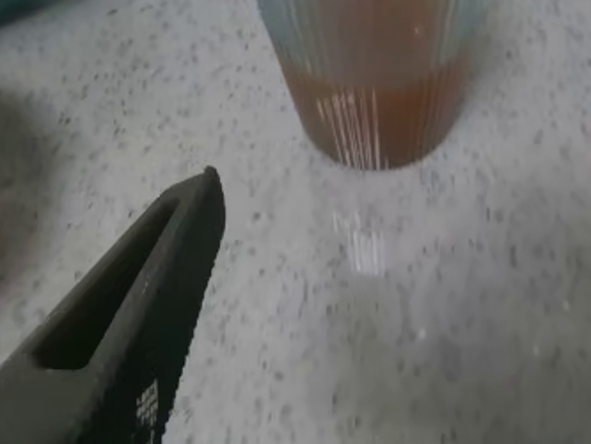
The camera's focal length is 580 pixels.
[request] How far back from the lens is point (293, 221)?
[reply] Depth: 244 mm.
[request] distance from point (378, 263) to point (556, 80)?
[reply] My estimate is 125 mm.
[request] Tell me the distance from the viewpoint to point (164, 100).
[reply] The depth is 284 mm.
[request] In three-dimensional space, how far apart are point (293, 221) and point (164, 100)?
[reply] About 92 mm.
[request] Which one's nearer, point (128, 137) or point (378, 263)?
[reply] It's point (378, 263).
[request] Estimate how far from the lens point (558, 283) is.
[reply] The depth is 213 mm.
